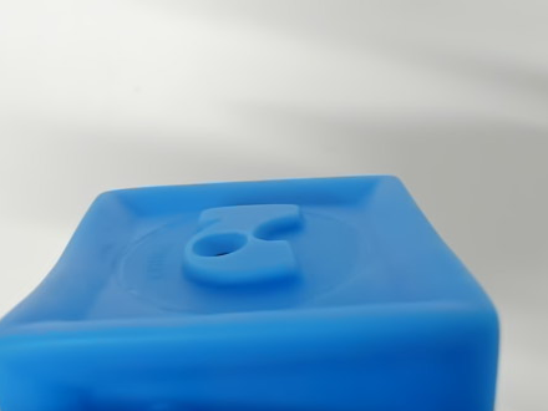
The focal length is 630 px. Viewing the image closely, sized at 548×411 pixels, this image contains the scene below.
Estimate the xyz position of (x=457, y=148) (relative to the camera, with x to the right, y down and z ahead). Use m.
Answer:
(0.063, -0.019, 0.217)

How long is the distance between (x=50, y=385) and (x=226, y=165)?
14.7 cm

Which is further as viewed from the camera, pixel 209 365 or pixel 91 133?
pixel 91 133

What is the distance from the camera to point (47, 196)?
0.219 meters

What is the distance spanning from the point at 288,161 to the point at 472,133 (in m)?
0.063

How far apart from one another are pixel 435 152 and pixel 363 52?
4.3 centimetres

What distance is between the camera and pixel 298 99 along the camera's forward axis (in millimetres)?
210

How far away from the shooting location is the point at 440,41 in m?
0.205

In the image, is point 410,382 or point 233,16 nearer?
point 410,382

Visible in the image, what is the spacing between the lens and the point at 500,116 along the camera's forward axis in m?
0.214

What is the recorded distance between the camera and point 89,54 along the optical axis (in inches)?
8.05

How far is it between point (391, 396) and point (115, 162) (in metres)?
0.160

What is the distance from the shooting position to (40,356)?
0.072 meters

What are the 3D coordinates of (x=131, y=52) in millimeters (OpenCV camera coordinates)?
(-46, -50, 205)

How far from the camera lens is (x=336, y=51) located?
206mm

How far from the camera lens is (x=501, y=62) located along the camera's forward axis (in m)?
0.208

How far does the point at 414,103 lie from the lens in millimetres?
212

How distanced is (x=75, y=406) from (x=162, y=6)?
15.3 cm

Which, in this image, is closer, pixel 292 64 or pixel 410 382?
pixel 410 382

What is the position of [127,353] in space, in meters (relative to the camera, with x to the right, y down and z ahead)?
(-0.017, 0.017, 0.072)

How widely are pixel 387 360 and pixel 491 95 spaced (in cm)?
15.9
